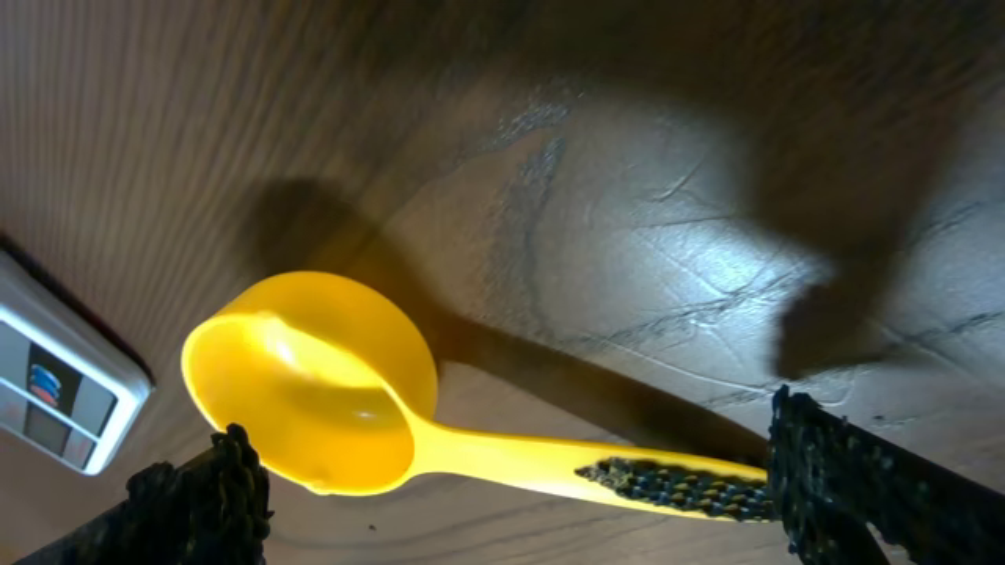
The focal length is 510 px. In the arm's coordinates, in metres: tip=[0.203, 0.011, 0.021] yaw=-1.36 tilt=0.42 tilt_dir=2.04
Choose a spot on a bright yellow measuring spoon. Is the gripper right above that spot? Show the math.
Bright yellow measuring spoon: at (308, 368)
Spot straight below the gripper: (560, 349)
Gap right in the image ≈ -0.067 m
Gap up in the image ≈ -0.015 m
Image right, in the arm's axes = (cos(yaw), sin(yaw)) = (cos(-1.36), sin(-1.36)) = (0.209, -0.978)
Image up, in the arm's axes = (-sin(yaw), cos(yaw)) = (0.978, 0.209)
Move = gap right × image right + gap up × image up = -0.067 × (0.209, -0.978) + (-0.015) × (0.978, 0.209) = (-0.029, 0.062) m
Goal = tip + move = (0.203, 0.011) + (-0.029, 0.062) = (0.174, 0.073) m
Distance to move = √((-0.029)² + 0.062²) = 0.068 m
Lined up (within 0.02 m)? 0.068 ≥ 0.02, so no
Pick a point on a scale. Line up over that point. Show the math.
Scale: at (74, 385)
Spot straight below the gripper: (560, 349)
Gap right in the image ≈ -0.215 m
Gap up in the image ≈ -0.077 m
Image right, in the arm's axes = (cos(yaw), sin(yaw)) = (cos(-1.36), sin(-1.36)) = (0.209, -0.978)
Image up, in the arm's axes = (-sin(yaw), cos(yaw)) = (0.978, 0.209)
Move = gap right × image right + gap up × image up = -0.215 × (0.209, -0.978) + (-0.077) × (0.978, 0.209) = (-0.120, 0.194) m
Goal = tip + move = (0.203, 0.011) + (-0.120, 0.194) = (0.083, 0.205) m
Distance to move = √((-0.120)² + 0.194²) = 0.228 m
Lined up already (within 0.02 m)? 0.228 ≥ 0.02, so no
